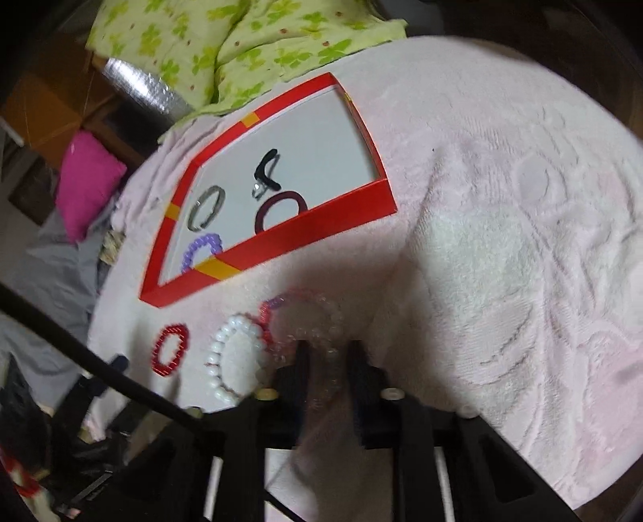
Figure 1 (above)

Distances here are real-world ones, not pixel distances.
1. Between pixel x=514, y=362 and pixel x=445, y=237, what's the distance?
Roughly 76 mm.
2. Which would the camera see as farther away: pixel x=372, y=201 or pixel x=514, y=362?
I'd go with pixel x=372, y=201.
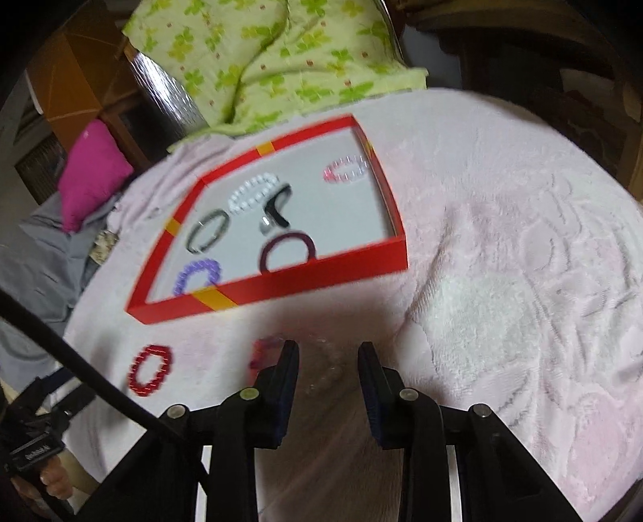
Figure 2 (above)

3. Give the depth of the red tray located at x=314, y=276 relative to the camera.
Estimated at 152 mm.
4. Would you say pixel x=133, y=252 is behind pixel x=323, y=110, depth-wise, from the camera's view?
no
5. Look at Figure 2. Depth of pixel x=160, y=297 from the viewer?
I'd estimate 221 mm.
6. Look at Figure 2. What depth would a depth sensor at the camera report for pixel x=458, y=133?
Looks like 241 mm.
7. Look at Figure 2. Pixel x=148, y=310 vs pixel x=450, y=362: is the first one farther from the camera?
yes
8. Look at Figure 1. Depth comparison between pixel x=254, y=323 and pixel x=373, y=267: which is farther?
Pixel x=254, y=323.
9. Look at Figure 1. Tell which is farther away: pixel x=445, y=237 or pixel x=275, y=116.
Pixel x=275, y=116, I'd say.
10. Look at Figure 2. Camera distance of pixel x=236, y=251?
The depth is 216 mm.
